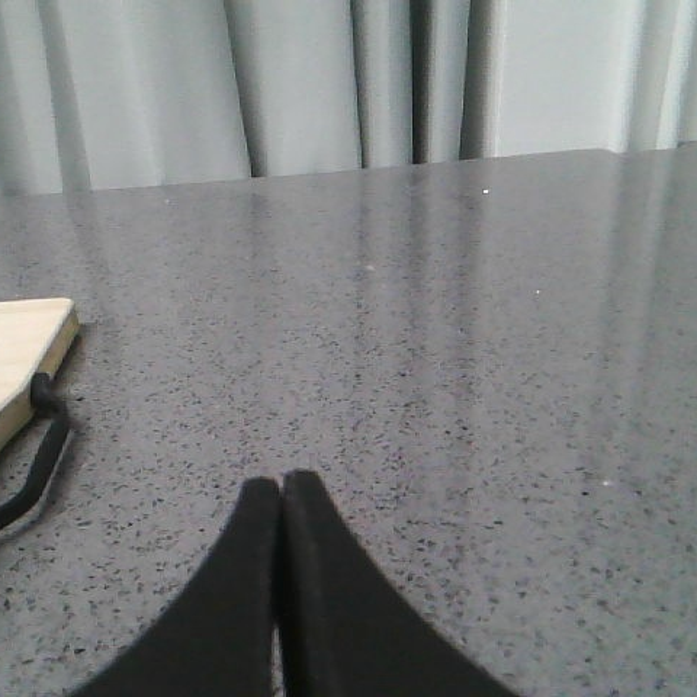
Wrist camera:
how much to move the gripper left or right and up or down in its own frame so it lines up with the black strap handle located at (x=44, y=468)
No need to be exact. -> left 9 cm, then down 7 cm
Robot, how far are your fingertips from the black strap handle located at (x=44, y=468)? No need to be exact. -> 17 cm
